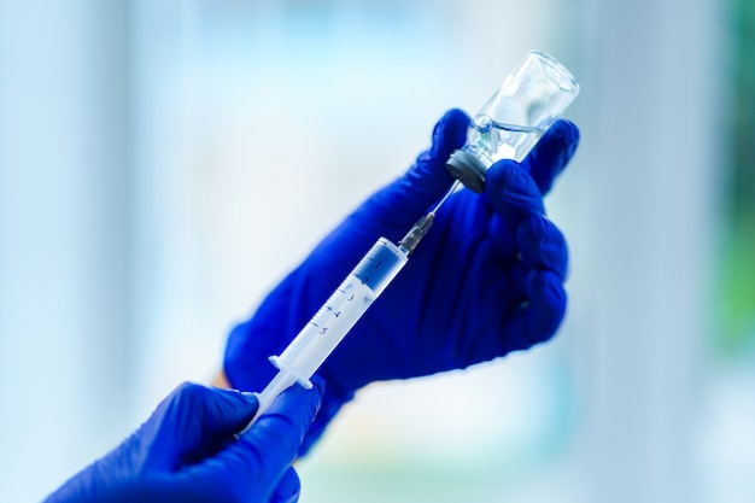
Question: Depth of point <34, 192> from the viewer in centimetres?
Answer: approx. 61.0cm

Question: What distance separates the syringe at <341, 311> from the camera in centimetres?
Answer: approx. 44.3cm

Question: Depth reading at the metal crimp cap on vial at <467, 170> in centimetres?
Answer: approx. 44.8cm

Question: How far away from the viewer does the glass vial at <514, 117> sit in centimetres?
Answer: approx. 46.7cm

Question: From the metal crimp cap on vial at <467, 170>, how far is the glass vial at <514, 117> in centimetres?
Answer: approx. 3.6cm

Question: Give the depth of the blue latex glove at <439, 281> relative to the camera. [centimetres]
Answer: approx. 48.7cm

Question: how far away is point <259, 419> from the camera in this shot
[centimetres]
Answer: approx. 41.8cm

